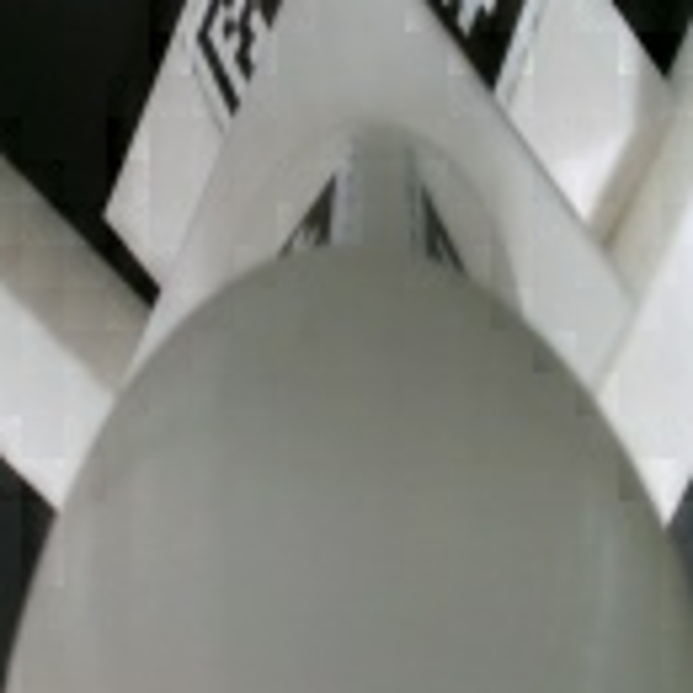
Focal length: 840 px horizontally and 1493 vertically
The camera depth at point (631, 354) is 16.4 cm.
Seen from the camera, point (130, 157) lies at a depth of 18.3 cm.
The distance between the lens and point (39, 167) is 19.2 cm.
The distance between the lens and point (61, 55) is 18.7 cm.
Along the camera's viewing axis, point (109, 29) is 18.5 cm out.
